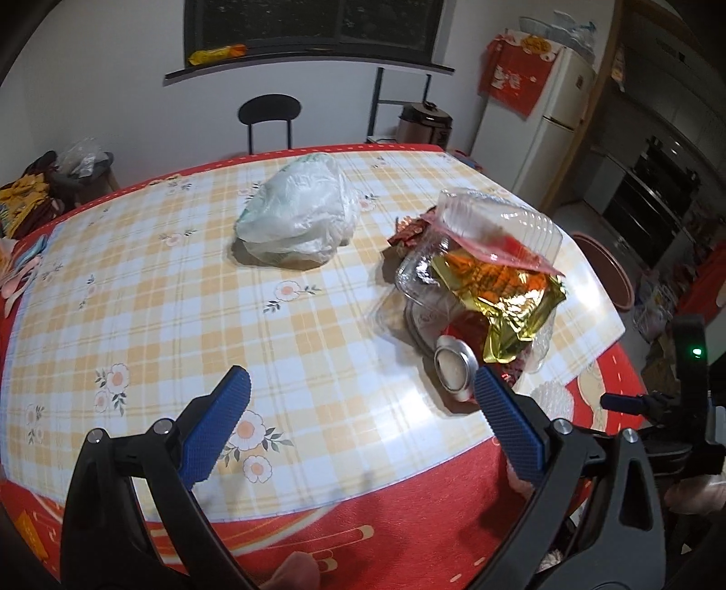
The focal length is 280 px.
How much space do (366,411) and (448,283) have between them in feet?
0.47

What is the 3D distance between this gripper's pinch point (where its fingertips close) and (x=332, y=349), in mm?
160

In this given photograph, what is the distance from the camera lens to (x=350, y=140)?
1.45 metres

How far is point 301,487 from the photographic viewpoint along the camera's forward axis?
195 millimetres

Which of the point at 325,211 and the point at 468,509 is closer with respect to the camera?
the point at 468,509

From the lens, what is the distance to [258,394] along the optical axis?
24.4cm

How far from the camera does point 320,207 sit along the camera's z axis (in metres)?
0.32

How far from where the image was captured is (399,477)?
0.687 feet

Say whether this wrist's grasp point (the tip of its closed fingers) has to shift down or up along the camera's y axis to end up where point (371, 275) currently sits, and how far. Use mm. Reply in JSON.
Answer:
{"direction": "up", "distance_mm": 55}

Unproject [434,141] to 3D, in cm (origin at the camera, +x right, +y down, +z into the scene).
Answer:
(35.7, -74.8, 122.9)

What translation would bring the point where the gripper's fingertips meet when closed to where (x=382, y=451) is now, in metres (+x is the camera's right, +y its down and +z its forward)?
(0.018, 0.111, 0.094)

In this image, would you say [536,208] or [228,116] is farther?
[536,208]

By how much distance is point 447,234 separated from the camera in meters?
0.26

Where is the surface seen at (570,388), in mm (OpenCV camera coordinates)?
(273, 129, 277)

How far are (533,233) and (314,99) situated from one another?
1352mm

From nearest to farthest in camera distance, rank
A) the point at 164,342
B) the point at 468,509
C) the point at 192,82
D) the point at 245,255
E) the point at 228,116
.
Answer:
the point at 468,509, the point at 164,342, the point at 245,255, the point at 192,82, the point at 228,116

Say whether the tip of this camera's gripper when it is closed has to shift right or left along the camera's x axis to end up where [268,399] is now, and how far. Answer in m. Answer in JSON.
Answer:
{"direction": "left", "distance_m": 0.090}

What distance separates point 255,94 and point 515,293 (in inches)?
52.75

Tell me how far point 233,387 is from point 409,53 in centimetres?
187.5

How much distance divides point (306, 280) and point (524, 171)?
1685 mm

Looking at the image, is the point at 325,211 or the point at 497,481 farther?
the point at 325,211

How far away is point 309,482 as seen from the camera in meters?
0.20

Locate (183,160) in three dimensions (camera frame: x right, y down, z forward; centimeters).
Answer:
(-85.8, -62.3, 102.9)

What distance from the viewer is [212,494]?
0.17m

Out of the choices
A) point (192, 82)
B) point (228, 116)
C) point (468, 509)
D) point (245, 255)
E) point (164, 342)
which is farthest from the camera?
point (228, 116)

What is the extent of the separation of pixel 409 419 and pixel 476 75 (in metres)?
2.08

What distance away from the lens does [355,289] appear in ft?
1.11
